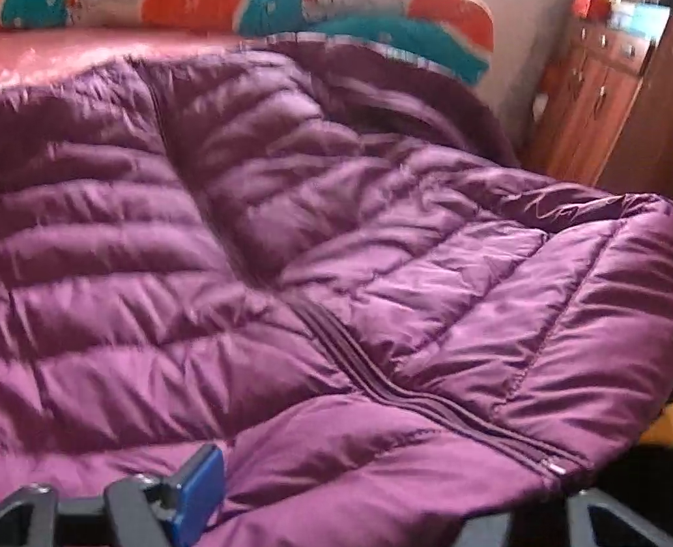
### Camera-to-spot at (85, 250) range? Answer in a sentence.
The z-distance from the camera to the spot at (85, 250) is 0.253 m.

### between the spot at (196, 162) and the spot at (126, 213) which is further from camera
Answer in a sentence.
Of the spot at (196, 162) and the spot at (126, 213), the more remote from the camera is the spot at (196, 162).

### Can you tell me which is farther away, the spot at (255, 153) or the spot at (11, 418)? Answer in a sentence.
Of the spot at (255, 153) and the spot at (11, 418), the more distant from the viewpoint is the spot at (255, 153).

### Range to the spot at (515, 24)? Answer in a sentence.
From the lens, the spot at (515, 24) is about 1.913 m away.

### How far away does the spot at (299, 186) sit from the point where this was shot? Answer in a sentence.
The distance from the camera to the spot at (299, 186) is 0.340 m.

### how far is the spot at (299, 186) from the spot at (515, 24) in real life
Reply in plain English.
Straight-line distance, the spot at (515, 24) to the spot at (299, 186): 2.088 m.

